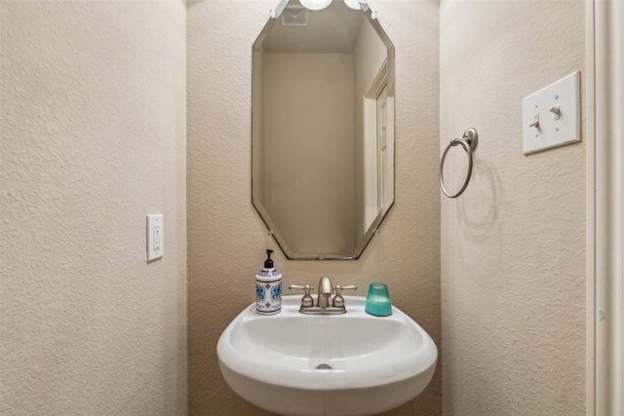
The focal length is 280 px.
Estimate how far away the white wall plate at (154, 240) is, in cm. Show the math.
Edge pixels: (155, 214), (155, 260)
True size ≈ 11.7 cm
Size in pixels = 260 - 214 = 46 px
Depth = focal length × true size / size in pixels = 280 × 11.7 / 46 = 71.2 cm
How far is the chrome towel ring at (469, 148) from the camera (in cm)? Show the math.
Edge pixels: (466, 129), (452, 199)
True size ≈ 19.0 cm
Size in pixels = √((466 - 452)² + (199 - 129)²) = 71 px
Depth = focal length × true size / size in pixels = 280 × 19.0 / 71 = 74.9 cm
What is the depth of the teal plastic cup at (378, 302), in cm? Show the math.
Edge pixels: (378, 282), (378, 316)
True size ≈ 10.2 cm
Size in pixels = 316 - 282 = 34 px
Depth = focal length × true size / size in pixels = 280 × 10.2 / 34 = 84.0 cm
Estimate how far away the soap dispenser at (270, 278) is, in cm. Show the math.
Edge pixels: (268, 248), (268, 314)
True size ≈ 19.7 cm
Size in pixels = 314 - 248 = 66 px
Depth = focal length × true size / size in pixels = 280 × 19.7 / 66 = 83.6 cm
